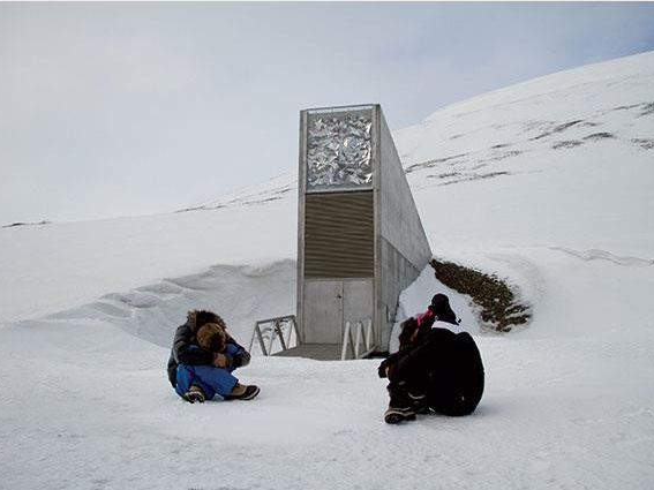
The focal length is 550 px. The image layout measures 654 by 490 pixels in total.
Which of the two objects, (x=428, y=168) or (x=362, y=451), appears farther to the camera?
(x=428, y=168)

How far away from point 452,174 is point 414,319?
119ft

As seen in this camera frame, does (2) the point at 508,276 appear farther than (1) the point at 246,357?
Yes

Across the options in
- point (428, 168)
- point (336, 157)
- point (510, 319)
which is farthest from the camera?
point (428, 168)

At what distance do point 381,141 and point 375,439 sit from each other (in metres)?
9.99

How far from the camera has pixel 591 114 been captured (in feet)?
158

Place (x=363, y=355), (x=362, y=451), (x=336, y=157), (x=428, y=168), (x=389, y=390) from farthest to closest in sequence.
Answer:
(x=428, y=168)
(x=336, y=157)
(x=363, y=355)
(x=389, y=390)
(x=362, y=451)

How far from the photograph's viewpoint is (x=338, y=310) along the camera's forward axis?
40.9 feet

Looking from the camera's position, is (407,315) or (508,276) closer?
(407,315)

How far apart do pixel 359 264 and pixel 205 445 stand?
30.0ft

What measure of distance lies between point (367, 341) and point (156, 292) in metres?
6.34

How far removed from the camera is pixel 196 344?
5040 millimetres

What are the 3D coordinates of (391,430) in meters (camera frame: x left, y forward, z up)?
(-0.47, 3.99, -1.35)

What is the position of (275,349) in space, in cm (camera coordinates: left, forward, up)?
(143, 1510, -290)

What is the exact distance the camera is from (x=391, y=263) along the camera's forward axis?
1359 cm

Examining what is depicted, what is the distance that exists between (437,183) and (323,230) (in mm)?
25558

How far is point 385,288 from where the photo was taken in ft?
41.9

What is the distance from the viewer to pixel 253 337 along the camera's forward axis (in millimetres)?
11782

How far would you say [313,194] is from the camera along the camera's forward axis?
42.6 ft

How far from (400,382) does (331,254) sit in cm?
842

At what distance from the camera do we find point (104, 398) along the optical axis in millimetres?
4989

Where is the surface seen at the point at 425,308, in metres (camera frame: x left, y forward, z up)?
(-2.79, 15.60, -1.80)

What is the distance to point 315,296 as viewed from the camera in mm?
12631
